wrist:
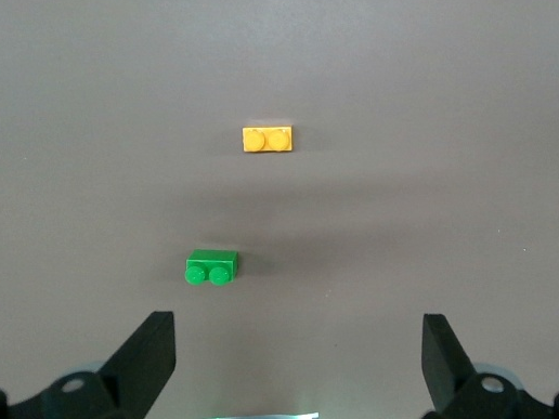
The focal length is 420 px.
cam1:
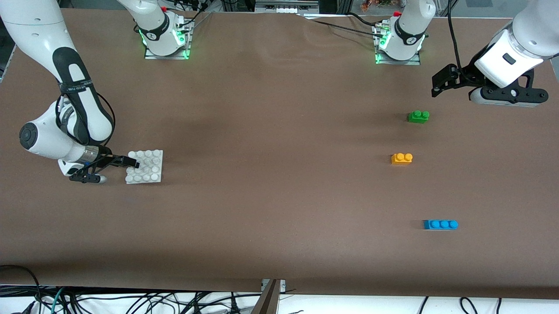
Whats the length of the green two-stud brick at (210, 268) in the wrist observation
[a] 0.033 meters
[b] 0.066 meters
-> b
